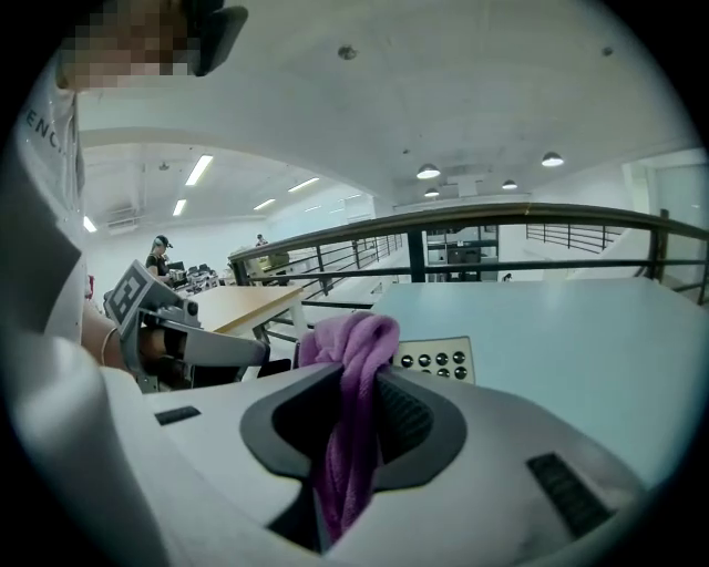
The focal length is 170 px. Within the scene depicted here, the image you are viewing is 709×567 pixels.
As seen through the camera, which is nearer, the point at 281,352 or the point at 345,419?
the point at 345,419

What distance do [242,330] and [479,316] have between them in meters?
0.778

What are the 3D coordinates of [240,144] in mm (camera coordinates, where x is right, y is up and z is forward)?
(-1243, 1451, 1279)

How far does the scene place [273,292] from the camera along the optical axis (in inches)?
32.23

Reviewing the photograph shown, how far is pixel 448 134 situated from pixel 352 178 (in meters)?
2.526

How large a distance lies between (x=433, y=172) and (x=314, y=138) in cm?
259.3

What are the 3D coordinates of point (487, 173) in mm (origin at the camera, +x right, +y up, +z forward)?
(4285, 3487, 4075)

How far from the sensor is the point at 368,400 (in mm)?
93

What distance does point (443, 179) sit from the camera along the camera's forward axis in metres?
4.942

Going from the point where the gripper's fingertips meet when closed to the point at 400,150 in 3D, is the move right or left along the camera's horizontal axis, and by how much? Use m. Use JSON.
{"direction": "right", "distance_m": 1.085}

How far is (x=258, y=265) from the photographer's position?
1.460 meters

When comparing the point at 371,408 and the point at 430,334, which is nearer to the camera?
the point at 371,408

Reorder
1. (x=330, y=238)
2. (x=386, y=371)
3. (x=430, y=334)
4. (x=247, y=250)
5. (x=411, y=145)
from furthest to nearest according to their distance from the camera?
(x=411, y=145)
(x=247, y=250)
(x=330, y=238)
(x=430, y=334)
(x=386, y=371)

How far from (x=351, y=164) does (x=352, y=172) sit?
0.169 metres

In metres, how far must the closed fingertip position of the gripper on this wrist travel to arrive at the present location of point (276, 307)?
0.717

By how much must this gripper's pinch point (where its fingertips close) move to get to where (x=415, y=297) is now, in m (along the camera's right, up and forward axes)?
(0.189, -0.001, 0.392)

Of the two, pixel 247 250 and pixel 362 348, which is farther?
pixel 247 250

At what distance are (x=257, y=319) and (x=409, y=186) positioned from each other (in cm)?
644.7

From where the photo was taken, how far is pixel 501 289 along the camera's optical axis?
0.427m

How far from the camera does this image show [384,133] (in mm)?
2863

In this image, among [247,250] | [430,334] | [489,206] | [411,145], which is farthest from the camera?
[411,145]

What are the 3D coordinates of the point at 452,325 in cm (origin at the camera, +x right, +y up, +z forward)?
(20.9, -9.9, 33.0)

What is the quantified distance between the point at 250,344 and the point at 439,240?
8.047 metres

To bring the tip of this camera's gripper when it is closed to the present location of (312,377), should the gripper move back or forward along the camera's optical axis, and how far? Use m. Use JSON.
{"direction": "back", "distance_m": 0.024}

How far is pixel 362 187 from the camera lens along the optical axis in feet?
12.248

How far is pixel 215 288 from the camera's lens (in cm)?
124.6

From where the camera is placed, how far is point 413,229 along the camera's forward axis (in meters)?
0.625
